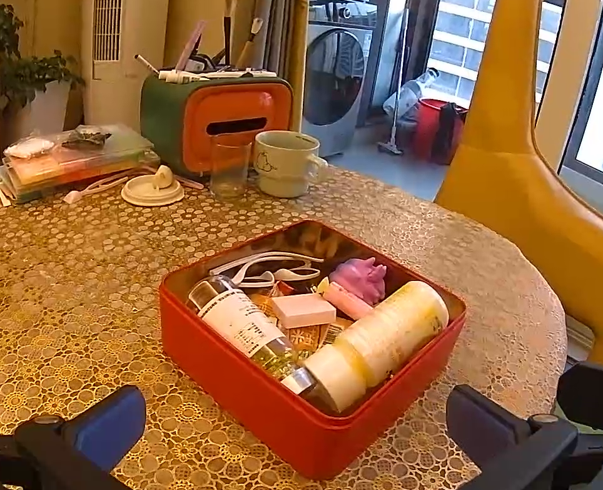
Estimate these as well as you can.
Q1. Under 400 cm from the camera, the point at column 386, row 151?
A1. Yes

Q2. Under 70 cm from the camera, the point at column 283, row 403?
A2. Yes

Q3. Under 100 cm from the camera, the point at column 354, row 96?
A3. No

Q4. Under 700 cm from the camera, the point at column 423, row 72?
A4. Yes

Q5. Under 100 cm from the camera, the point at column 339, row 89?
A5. No

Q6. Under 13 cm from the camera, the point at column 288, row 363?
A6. No

